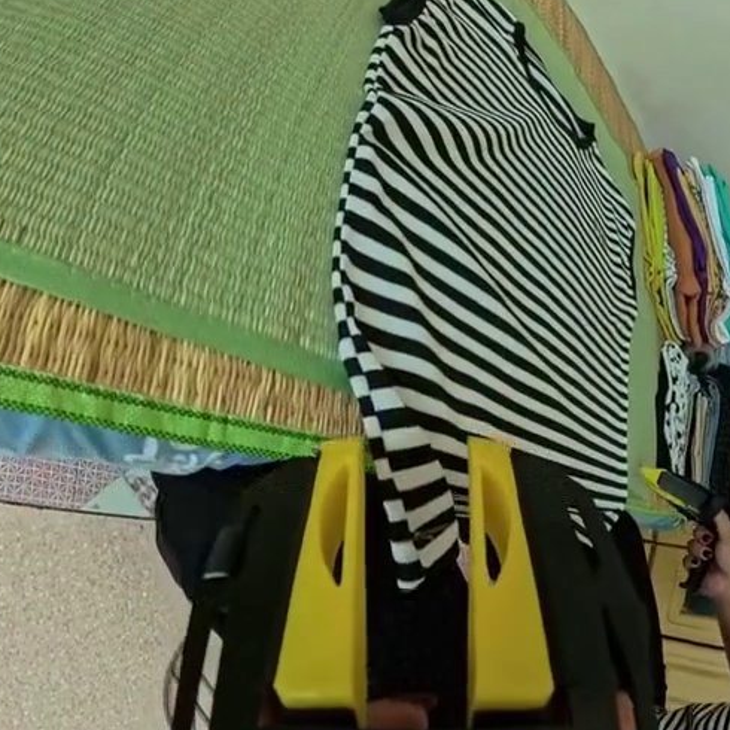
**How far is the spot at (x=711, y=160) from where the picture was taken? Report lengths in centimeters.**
Close to 100.2 centimeters.

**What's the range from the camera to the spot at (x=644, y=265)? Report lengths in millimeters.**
About 888 millimeters from the camera.

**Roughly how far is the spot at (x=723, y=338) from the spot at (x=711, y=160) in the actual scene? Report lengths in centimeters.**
Best guess: 62.5 centimeters.

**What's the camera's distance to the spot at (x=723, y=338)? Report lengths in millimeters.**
Maybe 919 millimeters.

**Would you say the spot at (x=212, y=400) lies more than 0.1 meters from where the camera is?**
Yep.

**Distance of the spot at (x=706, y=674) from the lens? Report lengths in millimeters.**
About 1024 millimeters from the camera.

